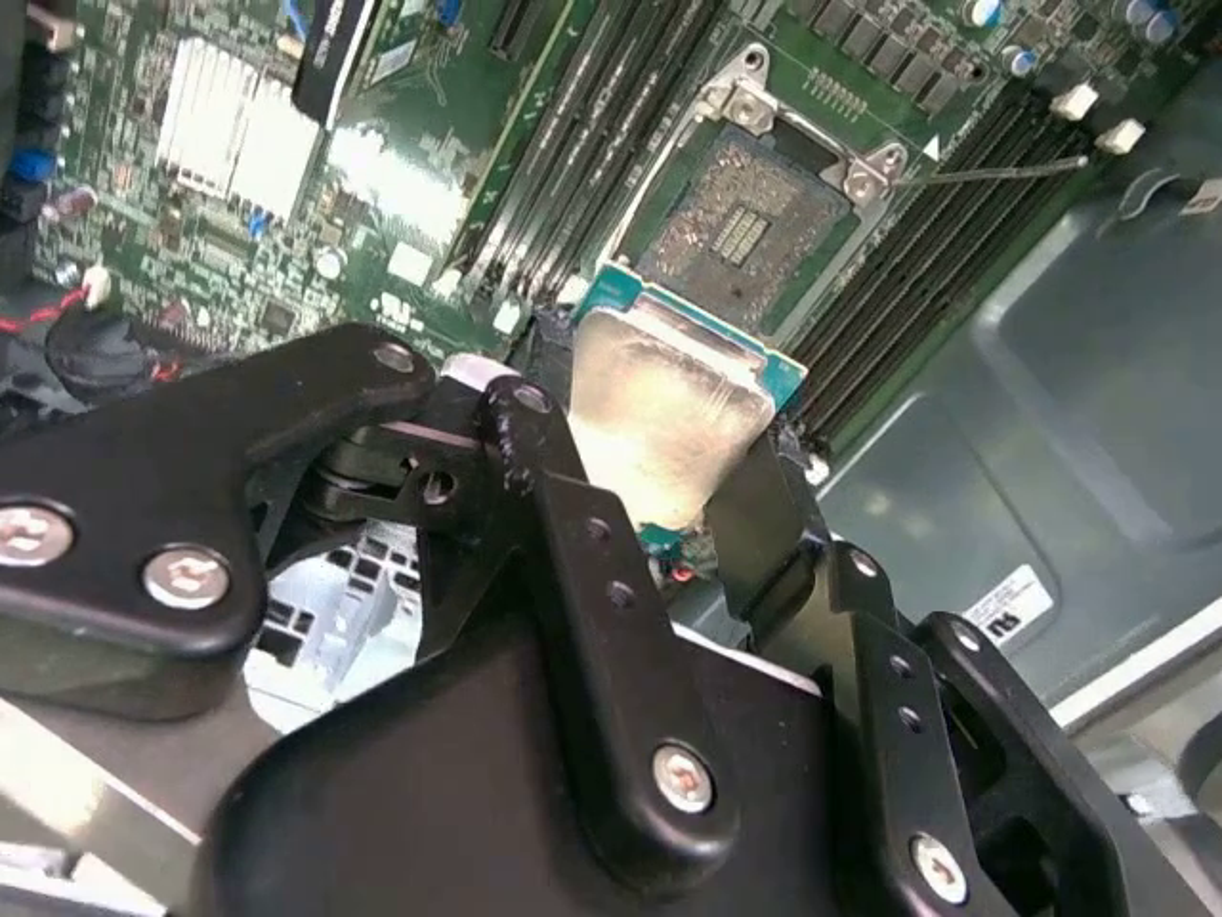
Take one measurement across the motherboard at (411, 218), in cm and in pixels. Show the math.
Real size ≈ 34.7 cm
Endpoints: (46, 218), (1053, 218)
Size in the image = 1053 − 46 = 1007 px
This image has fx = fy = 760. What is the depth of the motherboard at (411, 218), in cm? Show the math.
Depth = focal length × real size / size in the image = 760 × 34.7 / 1007 = 26.2 cm
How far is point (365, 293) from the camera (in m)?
0.277
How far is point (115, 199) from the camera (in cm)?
25.8
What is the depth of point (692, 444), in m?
0.149
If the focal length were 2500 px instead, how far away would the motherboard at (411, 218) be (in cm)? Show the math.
Depth = focal length × real size / size in the image = 2500 × 34.7 / 1007 = 86.1 cm
